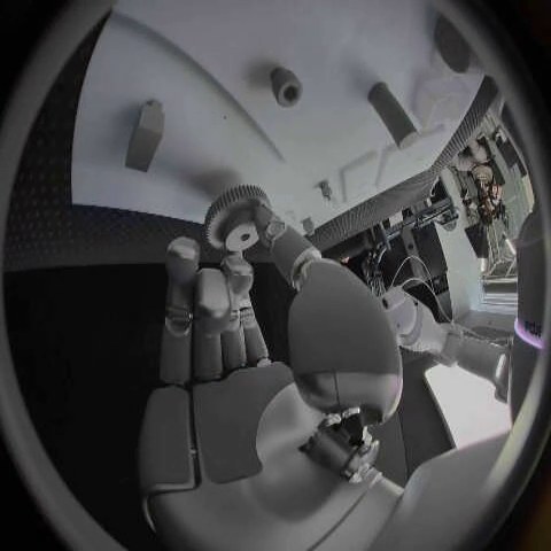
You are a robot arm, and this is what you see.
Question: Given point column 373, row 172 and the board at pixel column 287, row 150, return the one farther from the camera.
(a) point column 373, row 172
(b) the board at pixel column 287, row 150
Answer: a

